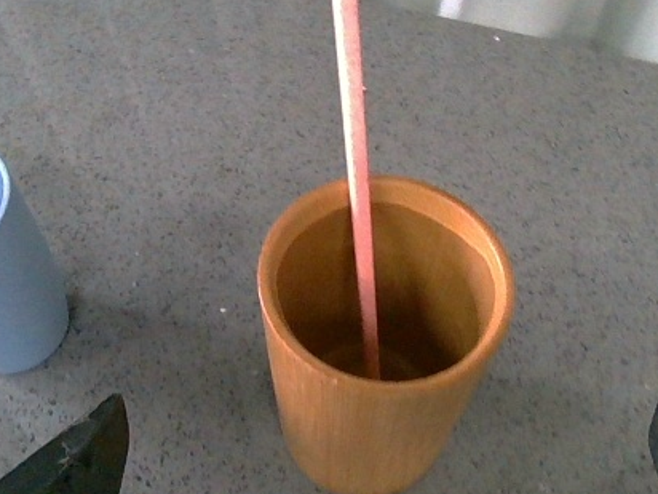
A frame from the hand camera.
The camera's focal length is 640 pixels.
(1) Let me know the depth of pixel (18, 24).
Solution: Approximately 49 centimeters.
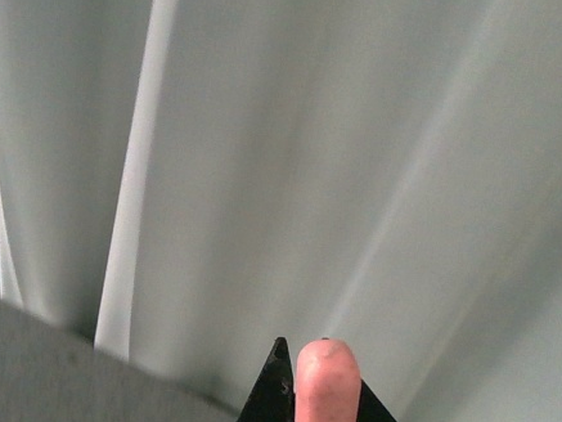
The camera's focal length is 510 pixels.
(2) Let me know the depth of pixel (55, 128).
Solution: Approximately 41 centimeters.
